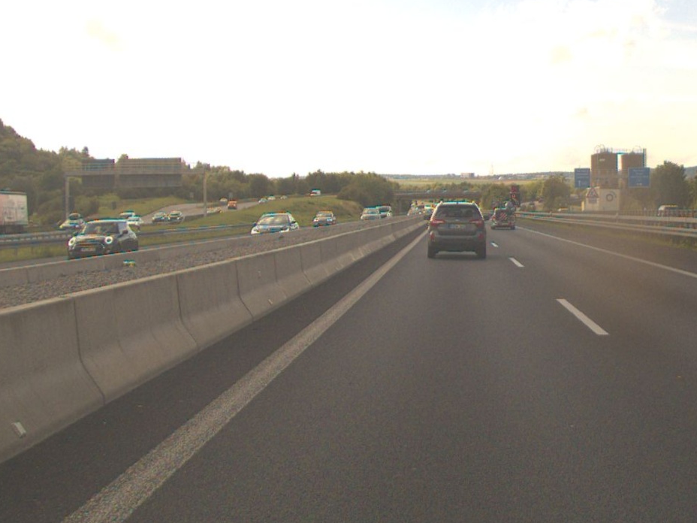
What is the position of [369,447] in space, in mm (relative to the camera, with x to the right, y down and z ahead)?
(143, 1152, 7977)

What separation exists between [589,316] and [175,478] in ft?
36.4

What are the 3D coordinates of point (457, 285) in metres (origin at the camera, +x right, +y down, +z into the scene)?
(2.25, 0.47, 24.94)

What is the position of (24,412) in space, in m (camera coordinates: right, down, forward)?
(-2.01, 0.89, 7.90)

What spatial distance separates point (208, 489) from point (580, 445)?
8.25ft

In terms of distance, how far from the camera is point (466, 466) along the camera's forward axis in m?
7.29

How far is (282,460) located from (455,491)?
134 cm

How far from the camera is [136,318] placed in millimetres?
11184

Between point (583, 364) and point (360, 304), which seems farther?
point (360, 304)

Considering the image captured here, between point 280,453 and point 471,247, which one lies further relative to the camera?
point 471,247

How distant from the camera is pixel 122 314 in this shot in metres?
10.8

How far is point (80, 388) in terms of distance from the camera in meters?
9.28

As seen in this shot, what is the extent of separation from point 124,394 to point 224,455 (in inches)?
97.2

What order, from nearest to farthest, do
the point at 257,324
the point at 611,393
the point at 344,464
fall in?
the point at 344,464 → the point at 611,393 → the point at 257,324

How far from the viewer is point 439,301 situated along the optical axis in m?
20.3

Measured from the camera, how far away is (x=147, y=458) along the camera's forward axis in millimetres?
7628

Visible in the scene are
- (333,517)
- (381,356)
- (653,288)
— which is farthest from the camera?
(653,288)

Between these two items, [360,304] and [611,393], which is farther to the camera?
[360,304]

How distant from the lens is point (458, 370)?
38.3 feet

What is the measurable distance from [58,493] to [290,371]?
16.1 ft

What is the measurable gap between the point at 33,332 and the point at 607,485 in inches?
161

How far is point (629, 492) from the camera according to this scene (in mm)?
6594

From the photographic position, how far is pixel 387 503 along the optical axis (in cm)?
644
